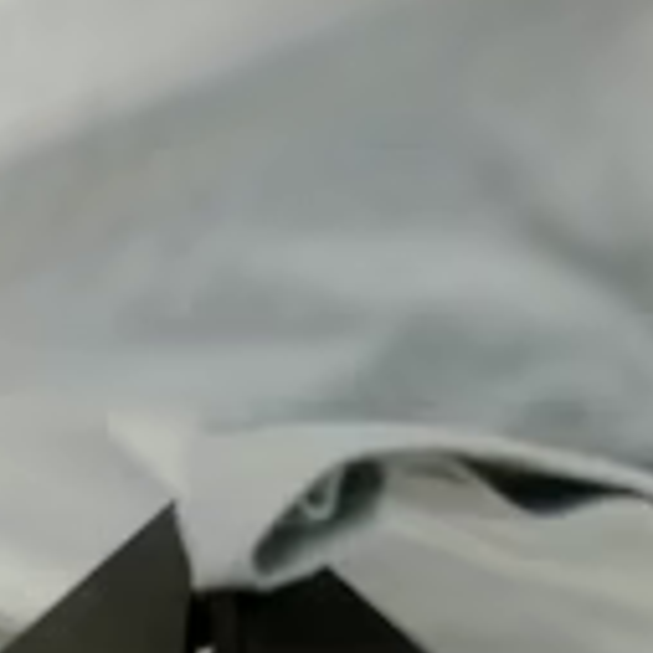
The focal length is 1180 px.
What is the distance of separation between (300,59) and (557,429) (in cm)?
10.4

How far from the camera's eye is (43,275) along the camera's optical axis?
1.179 feet

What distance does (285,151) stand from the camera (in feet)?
0.953

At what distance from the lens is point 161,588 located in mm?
152

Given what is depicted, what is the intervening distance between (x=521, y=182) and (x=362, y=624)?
0.447 feet

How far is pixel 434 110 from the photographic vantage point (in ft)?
0.868

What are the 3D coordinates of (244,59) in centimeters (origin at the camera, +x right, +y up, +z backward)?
(-2.0, 6.6, -29.0)

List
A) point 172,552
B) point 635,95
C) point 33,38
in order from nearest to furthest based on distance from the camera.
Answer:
1. point 172,552
2. point 635,95
3. point 33,38

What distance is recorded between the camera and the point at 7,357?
379mm

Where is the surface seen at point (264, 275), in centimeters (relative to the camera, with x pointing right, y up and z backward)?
(-1.6, 1.3, -30.4)

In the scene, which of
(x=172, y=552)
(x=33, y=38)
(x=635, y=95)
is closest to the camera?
(x=172, y=552)

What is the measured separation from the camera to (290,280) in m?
0.299

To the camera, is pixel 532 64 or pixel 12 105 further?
pixel 12 105

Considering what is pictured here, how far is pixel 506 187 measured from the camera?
259 mm

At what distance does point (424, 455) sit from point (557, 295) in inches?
1.95

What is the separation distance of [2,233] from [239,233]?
0.332ft

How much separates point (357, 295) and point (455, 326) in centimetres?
2.7

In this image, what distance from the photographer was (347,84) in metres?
0.275

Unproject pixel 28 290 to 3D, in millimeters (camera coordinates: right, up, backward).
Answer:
(-94, 11, -365)

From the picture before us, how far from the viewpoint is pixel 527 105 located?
25.2 cm

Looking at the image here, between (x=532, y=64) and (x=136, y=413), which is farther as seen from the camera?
(x=136, y=413)

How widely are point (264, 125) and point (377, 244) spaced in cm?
4.3
